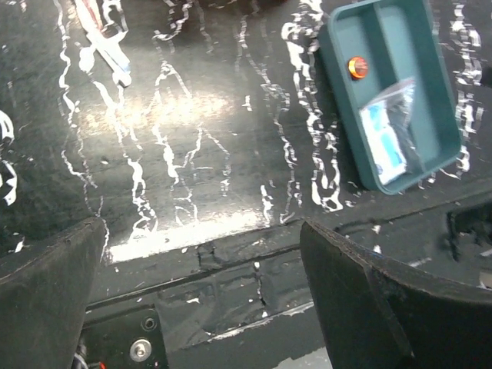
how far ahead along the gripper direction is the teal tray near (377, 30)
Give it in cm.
30.7 centimeters
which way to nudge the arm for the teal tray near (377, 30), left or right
right
